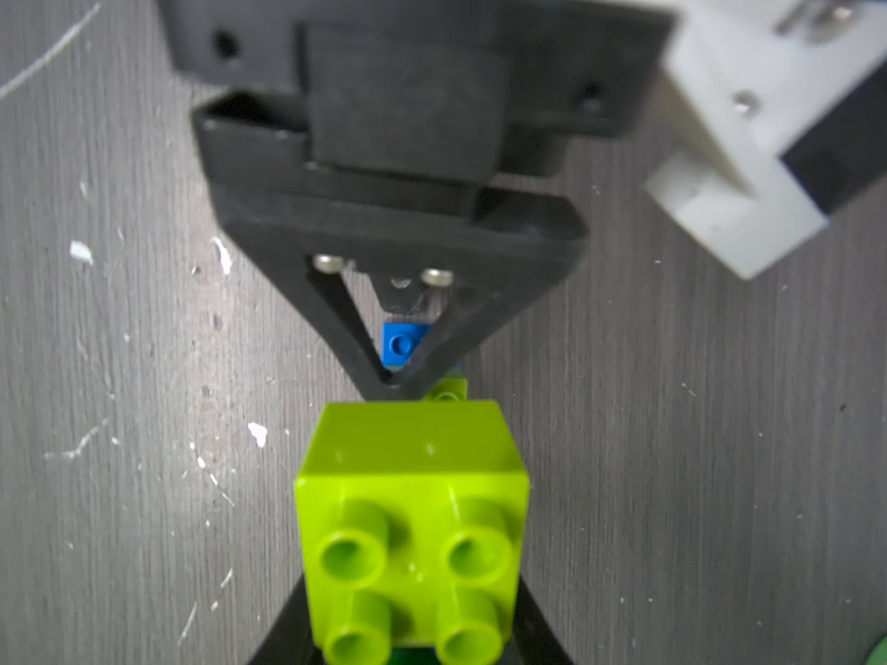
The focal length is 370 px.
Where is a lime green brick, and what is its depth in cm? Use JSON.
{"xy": [410, 518], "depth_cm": 5.8}
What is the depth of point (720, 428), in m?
0.176
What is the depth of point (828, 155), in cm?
7.6
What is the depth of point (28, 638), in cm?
17.0
